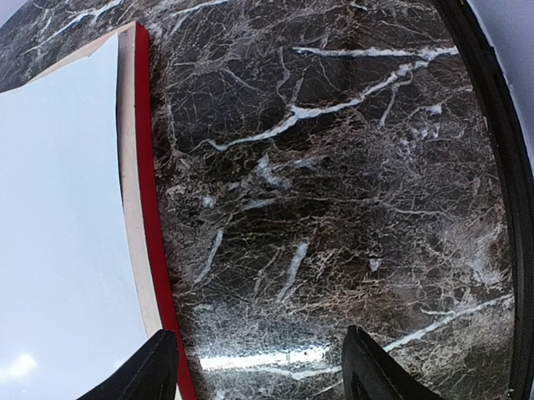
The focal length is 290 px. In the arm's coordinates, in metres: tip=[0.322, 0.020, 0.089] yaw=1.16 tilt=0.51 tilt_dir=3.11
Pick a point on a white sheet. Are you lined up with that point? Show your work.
White sheet: pixel (71, 321)
Going straight down, the gripper lands at: (286, 286)
Offset right in the picture ≈ -0.198 m
Offset up in the picture ≈ -0.058 m
Picture right, in the arm's axes = (cos(yaw), sin(yaw)) = (cos(1.16), sin(1.16)) = (0.399, 0.917)
Picture up, in the arm's axes = (-sin(yaw), cos(yaw)) = (-0.917, 0.399)
Move = offset right * picture right + offset up * picture up = -0.198 * (0.399, 0.917) + (-0.058) * (-0.917, 0.399) = (-0.026, -0.205) m
Goal = tip + move = (0.322, 0.020) + (-0.026, -0.205) = (0.296, -0.185) m
Distance to move = sqrt((-0.026)^2 + (-0.205)^2) = 0.207 m
Lined up (within 0.02 m)? 0.207 >= 0.02, so no
